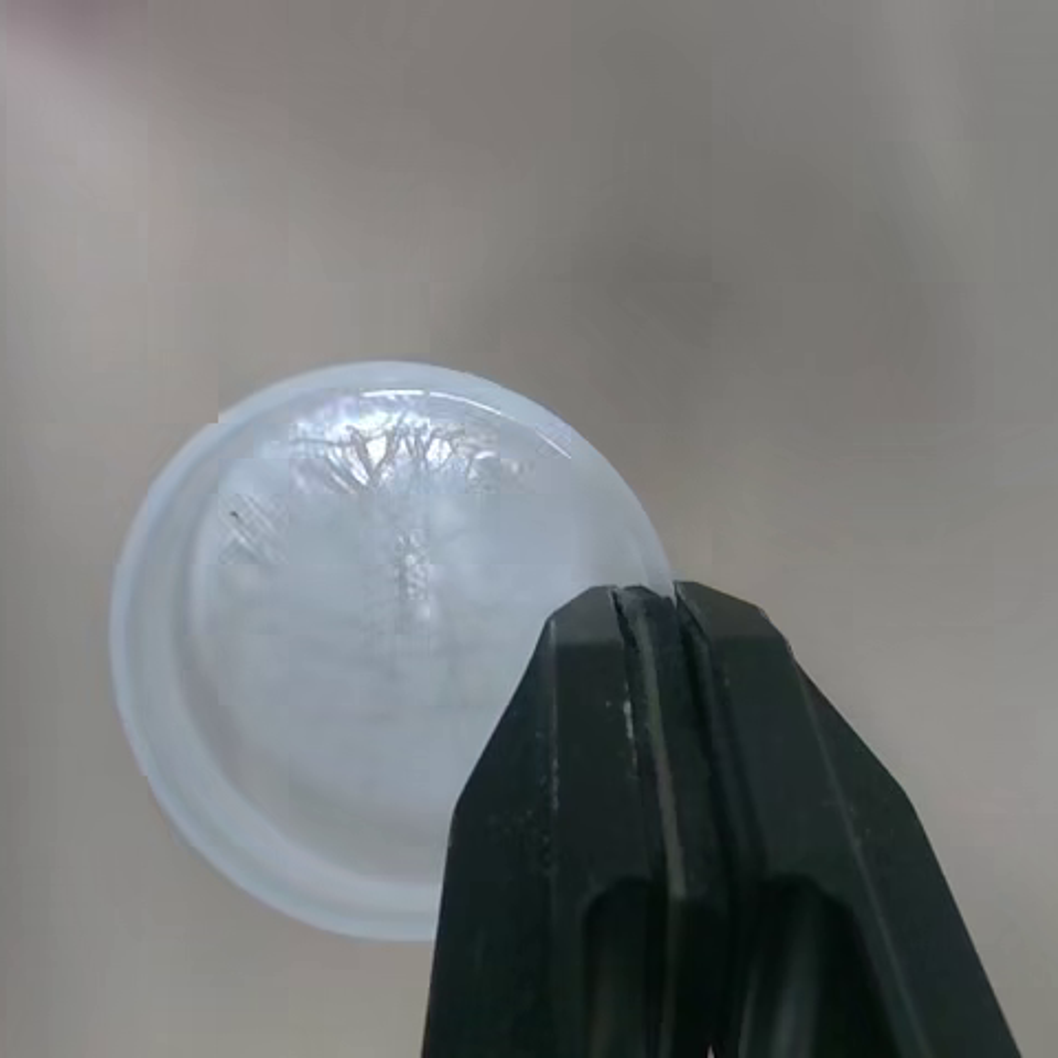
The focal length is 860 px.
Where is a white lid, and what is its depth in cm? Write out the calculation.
Position in the image: (347, 563)
Endpoints: (198, 846), (512, 393)
Size in pixels = √((512 − 198)² + (846 − 393)²) = 551 px
Physical size ≈ 7.0 cm
Distance = focal length × physical size / size in pixels = 860 × 7.0 / 551 = 10.9 cm
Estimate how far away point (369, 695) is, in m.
0.11
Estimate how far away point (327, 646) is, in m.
0.11
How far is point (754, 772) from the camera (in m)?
0.06
